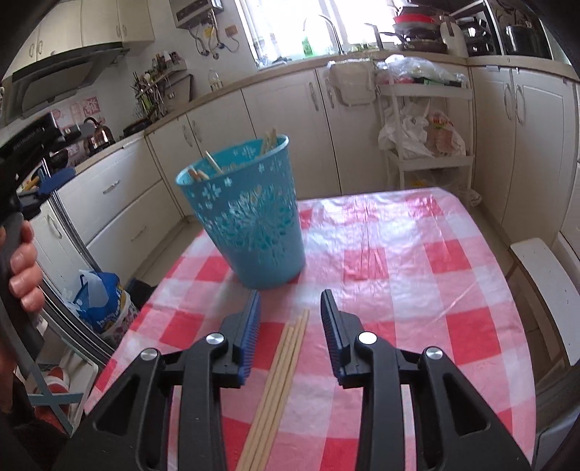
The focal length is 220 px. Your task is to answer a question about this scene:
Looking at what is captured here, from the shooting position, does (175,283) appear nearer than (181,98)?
Yes

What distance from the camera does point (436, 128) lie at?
70.2 centimetres

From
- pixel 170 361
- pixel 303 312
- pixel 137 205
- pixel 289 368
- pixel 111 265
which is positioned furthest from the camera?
pixel 137 205

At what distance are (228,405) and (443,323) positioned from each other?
0.721 feet

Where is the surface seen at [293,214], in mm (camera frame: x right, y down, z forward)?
(2, -31, 243)

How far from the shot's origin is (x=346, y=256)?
287 mm

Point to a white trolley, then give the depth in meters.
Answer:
(430, 92), 0.511 meters

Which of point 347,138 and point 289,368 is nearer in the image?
point 289,368

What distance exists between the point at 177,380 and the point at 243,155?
27.8 cm

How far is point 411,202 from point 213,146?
44.08 inches

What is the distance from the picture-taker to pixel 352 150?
0.98m

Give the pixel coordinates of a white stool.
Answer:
(543, 290)

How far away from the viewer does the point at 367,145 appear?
941 millimetres

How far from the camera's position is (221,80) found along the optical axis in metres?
1.27

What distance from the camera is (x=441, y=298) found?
19.2 cm

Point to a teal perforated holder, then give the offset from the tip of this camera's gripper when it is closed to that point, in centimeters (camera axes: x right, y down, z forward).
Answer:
(249, 218), offset (-4.0, -5.9, 7.5)

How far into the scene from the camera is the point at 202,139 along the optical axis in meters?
1.10

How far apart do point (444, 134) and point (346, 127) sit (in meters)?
0.45

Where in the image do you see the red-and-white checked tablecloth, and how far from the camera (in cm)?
(434,274), 21.8 cm

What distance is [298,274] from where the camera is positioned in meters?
0.28

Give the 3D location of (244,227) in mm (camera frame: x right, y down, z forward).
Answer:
(-45, -14, 210)
